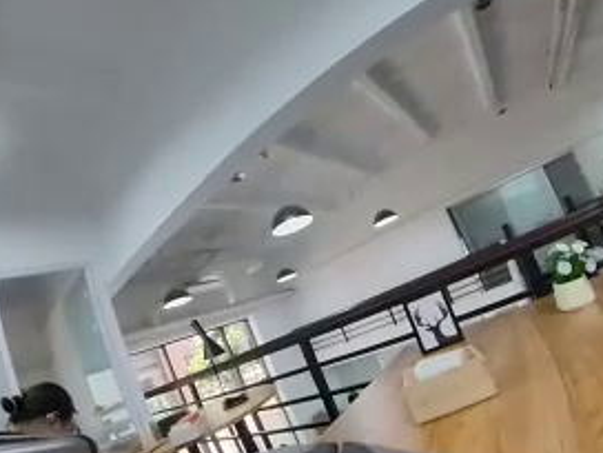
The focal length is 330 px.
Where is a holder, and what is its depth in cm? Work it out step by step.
Pixel: (448, 378)
Endpoints: (403, 399), (485, 366)
Apparent size = √((485 − 403)² + (399 − 366)²) = 88 px
Actual size ≈ 16.5 cm
Distance = focal length × actual size / apparent size = 330 × 16.5 / 88 = 61.9 cm
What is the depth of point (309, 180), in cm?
589.4
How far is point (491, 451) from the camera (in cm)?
41.7
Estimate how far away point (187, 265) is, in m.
6.347
